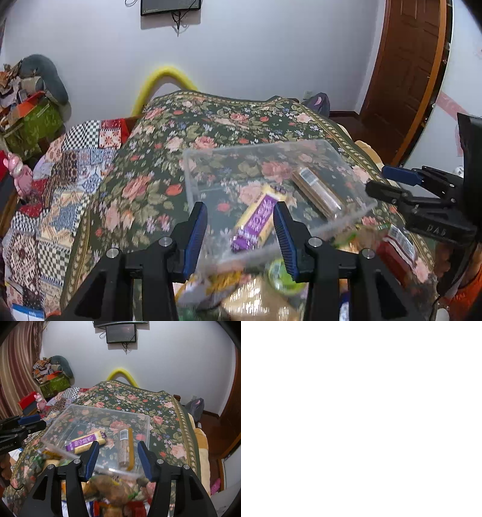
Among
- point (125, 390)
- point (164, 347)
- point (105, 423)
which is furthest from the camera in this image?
point (164, 347)

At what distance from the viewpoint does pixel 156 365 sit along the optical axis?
1.054 m

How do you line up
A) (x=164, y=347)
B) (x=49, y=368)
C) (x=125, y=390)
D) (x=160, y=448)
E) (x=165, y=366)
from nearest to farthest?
(x=160, y=448) → (x=125, y=390) → (x=164, y=347) → (x=165, y=366) → (x=49, y=368)

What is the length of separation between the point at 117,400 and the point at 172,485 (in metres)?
0.405

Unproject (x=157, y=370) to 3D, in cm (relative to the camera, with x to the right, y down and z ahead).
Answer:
(56.2, -72.2, 110.0)

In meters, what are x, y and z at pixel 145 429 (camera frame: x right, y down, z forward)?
(0.068, 0.021, 0.222)

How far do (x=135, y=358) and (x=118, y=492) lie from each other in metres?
1.393

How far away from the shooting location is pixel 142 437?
26.7cm

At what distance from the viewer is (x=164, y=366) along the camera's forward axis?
1.021 metres

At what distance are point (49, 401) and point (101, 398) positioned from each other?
90.6cm

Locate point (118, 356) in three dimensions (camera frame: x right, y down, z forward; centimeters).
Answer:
(1.1, -92.5, 109.8)

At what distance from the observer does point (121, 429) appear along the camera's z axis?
30.1 centimetres

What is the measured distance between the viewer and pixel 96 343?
3.289ft

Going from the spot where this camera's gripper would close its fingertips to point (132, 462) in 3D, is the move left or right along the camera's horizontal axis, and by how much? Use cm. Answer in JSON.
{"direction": "right", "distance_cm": 3.3}

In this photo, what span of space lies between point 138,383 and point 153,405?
3.289ft

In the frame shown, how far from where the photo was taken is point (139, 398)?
1.706 feet

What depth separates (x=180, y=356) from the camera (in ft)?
2.725

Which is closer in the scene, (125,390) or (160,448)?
(160,448)

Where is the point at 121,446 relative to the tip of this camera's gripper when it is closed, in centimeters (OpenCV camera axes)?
(0.8, 2.5, 9.1)

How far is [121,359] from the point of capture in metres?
1.129

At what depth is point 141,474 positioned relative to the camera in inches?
5.40

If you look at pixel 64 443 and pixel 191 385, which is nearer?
pixel 64 443

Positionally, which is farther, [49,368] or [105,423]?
[49,368]

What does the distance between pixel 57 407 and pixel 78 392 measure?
0.289 meters

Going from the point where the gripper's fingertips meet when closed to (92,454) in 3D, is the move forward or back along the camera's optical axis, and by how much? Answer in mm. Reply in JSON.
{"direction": "back", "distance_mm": 42}

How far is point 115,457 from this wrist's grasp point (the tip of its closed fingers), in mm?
119

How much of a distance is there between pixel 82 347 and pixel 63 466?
1647 millimetres
